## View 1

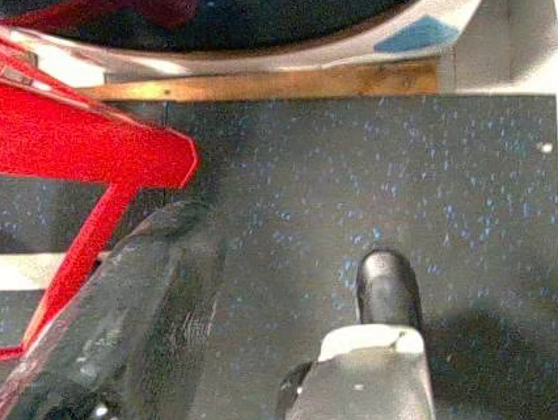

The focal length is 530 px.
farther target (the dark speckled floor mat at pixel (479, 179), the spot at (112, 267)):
the dark speckled floor mat at pixel (479, 179)
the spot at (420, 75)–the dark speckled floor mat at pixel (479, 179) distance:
15.5 centimeters
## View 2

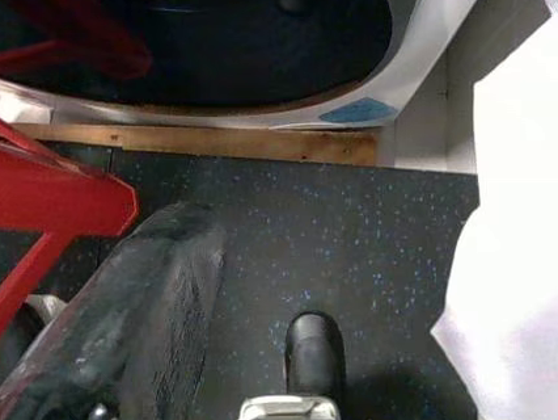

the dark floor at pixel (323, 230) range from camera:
65.4 centimeters
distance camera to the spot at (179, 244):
7.6 centimeters
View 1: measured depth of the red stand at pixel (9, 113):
39.0 centimeters
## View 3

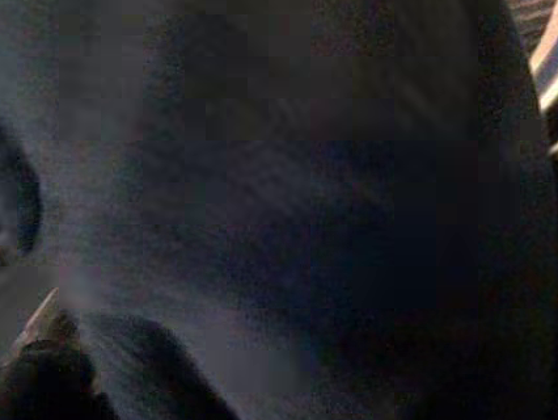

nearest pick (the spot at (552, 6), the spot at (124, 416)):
the spot at (124, 416)
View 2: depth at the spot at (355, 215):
65.3 centimeters
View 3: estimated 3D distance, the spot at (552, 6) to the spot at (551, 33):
2.0 centimeters
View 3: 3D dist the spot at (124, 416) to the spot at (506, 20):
6.7 centimeters
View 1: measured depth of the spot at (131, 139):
53.6 centimeters
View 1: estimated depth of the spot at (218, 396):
65.1 centimeters
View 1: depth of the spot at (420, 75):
65.6 centimeters
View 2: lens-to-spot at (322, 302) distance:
64.5 centimeters
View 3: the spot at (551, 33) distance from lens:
41.5 centimeters
